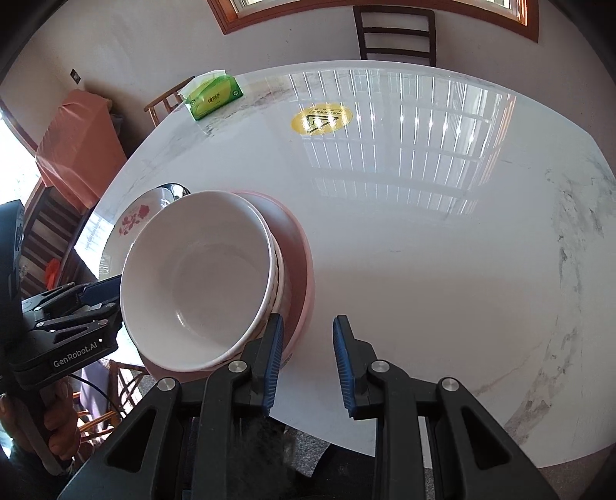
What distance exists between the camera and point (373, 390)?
7.2 cm

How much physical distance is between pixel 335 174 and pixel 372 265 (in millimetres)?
124

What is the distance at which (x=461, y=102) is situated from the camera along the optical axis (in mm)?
285

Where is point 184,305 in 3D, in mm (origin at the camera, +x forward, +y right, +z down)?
(160, -93, 34)

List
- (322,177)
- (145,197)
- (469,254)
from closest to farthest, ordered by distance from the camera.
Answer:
(469,254) < (322,177) < (145,197)

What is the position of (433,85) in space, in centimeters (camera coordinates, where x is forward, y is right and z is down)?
(32.2, 25.1, -35.1)

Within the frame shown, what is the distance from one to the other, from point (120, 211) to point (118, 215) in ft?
0.034

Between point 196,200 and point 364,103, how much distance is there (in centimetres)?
33.3

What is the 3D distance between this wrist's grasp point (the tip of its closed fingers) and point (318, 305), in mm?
74

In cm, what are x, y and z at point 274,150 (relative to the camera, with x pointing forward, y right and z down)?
(31.3, -4.7, -15.9)

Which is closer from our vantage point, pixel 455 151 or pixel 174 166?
pixel 455 151

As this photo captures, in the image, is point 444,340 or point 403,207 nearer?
point 444,340

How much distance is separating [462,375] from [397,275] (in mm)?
106

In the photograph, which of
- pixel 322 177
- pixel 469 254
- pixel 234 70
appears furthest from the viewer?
pixel 234 70

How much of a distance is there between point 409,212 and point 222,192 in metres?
0.177

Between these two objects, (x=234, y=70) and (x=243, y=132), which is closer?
(x=243, y=132)

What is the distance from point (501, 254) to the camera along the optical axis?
175 mm

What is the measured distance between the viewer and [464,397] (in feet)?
0.189

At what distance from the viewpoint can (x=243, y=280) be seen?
16.9cm

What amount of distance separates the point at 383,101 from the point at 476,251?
29.5 cm

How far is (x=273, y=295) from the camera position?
11.7cm

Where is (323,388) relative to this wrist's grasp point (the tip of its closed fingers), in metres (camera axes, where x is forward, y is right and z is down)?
(0.044, 0.012, 0.067)

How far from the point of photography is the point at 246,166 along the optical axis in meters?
0.313

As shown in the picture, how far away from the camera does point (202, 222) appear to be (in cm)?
15.7

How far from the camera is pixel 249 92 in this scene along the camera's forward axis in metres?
0.458

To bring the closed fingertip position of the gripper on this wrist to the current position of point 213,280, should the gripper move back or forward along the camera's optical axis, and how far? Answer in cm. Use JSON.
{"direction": "forward", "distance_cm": 4.0}

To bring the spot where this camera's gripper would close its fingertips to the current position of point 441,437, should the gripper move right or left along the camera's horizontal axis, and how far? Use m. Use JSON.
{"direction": "right", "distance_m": 0.042}
